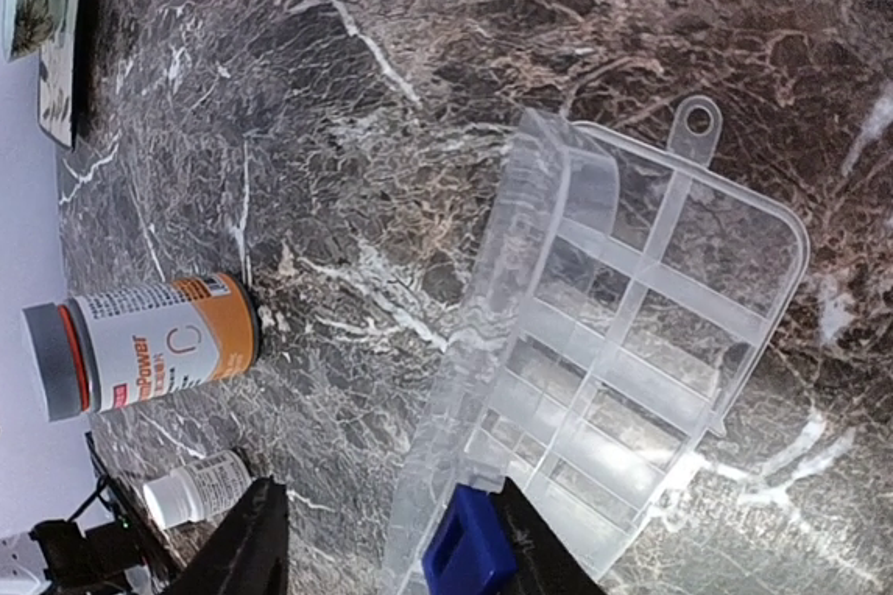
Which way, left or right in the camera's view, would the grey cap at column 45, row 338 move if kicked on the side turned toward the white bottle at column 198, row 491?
Left
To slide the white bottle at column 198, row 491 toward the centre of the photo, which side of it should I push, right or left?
Left
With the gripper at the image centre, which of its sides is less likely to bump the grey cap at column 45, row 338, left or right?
Right
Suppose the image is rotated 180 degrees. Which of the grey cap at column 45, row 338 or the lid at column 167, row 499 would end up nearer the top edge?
The lid
